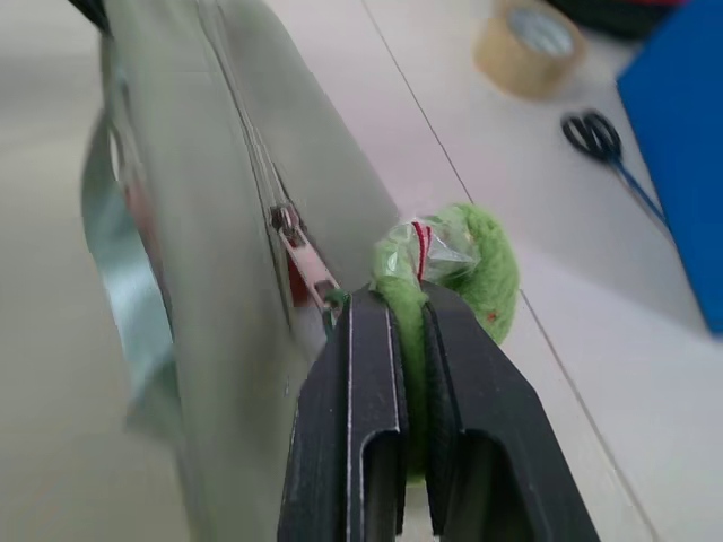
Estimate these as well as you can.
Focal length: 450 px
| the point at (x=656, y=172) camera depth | 445 mm |
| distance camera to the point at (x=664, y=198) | 434 mm |
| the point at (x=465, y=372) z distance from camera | 63 mm |
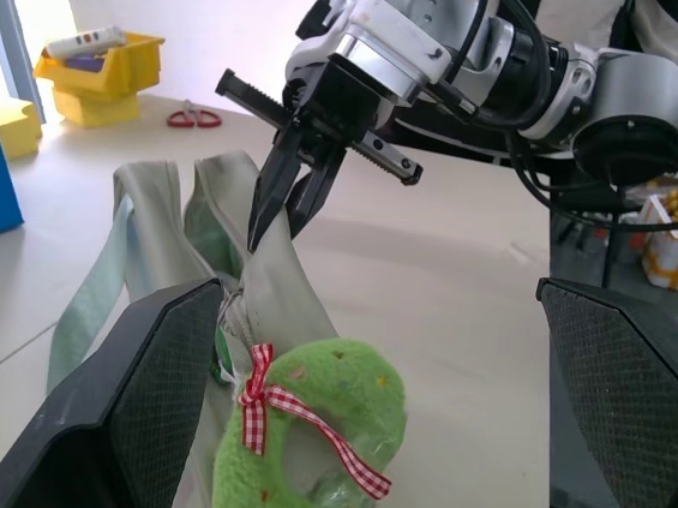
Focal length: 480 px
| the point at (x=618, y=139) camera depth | 293 mm |
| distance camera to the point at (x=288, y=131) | 256 mm |
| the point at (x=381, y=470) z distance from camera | 187 mm |
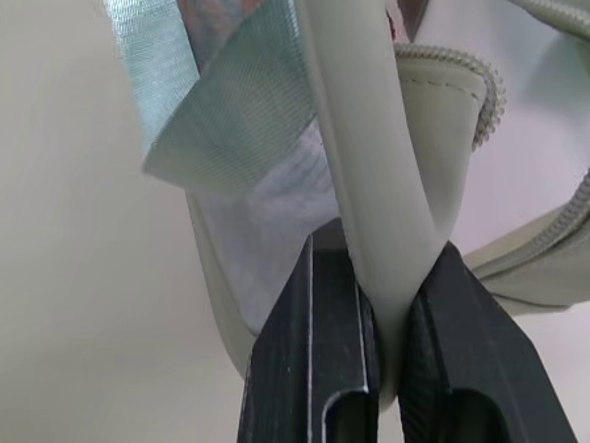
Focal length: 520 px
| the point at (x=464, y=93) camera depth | 82 mm |
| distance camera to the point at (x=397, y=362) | 70 mm |
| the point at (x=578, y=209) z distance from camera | 85 mm |
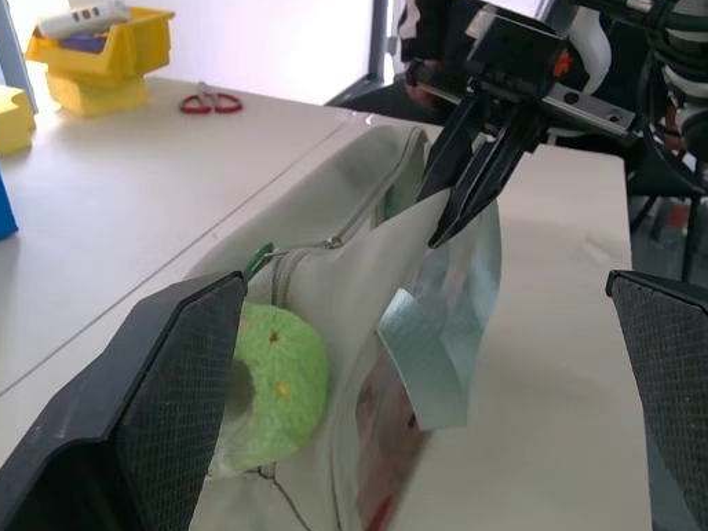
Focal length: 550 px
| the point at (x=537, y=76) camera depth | 233 mm |
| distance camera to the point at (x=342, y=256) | 202 mm |
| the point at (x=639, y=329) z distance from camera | 88 mm |
